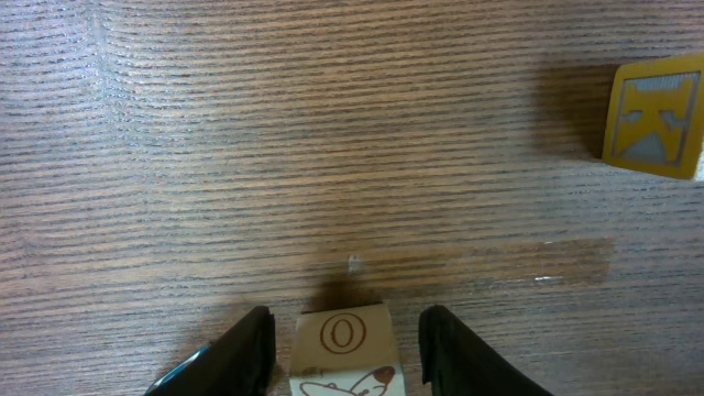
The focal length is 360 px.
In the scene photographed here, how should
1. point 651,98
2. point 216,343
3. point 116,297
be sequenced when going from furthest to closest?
point 116,297
point 651,98
point 216,343

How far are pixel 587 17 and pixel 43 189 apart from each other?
0.566 ft

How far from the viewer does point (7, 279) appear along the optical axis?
0.115 m

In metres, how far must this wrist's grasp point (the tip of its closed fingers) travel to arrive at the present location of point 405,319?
0.036

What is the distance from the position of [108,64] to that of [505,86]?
11.7 centimetres

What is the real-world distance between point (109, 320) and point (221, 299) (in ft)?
0.129

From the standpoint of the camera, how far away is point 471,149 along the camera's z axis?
0.112 metres

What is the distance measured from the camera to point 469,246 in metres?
0.119

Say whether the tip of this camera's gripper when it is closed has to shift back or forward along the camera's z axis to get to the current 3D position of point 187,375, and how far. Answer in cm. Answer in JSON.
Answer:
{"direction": "back", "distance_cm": 3.6}

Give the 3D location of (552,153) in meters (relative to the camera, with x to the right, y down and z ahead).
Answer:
(0.063, -0.014, 0.113)

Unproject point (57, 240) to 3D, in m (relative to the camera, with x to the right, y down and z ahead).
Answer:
(-0.095, 0.013, 0.113)

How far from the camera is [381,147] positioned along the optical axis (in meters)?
0.110

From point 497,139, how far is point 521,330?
70 millimetres

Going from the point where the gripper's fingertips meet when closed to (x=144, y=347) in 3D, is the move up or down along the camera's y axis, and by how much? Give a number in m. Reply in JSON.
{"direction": "down", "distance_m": 0.018}

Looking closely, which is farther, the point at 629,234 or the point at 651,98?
the point at 629,234

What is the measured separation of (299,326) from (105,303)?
0.066 metres

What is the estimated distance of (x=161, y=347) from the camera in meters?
0.123

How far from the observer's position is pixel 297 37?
0.336ft

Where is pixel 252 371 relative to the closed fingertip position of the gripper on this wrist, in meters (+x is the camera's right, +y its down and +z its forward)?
(-0.021, 0.004, -0.017)

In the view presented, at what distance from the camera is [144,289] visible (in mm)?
118

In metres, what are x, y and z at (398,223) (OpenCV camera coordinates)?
(0.014, 0.008, 0.116)

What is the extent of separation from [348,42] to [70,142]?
0.289 ft

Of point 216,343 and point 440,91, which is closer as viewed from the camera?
point 216,343

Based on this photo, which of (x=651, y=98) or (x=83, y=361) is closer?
(x=651, y=98)

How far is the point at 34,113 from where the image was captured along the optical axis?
10.4 centimetres

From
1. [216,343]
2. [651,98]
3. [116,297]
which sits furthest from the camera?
[116,297]

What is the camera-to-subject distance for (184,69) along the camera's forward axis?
0.338 ft
